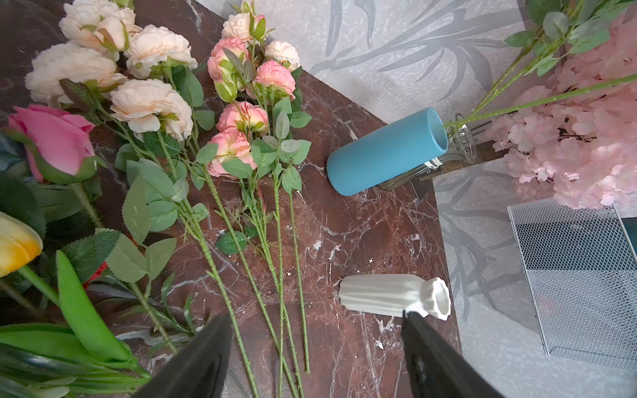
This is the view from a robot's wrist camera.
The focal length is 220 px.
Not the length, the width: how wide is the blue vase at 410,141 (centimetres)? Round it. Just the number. 8
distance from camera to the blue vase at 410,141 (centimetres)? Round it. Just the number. 35
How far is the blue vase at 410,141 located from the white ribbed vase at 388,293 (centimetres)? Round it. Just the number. 22
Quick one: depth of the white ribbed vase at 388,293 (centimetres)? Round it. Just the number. 34
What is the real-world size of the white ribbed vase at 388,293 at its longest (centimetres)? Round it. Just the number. 18
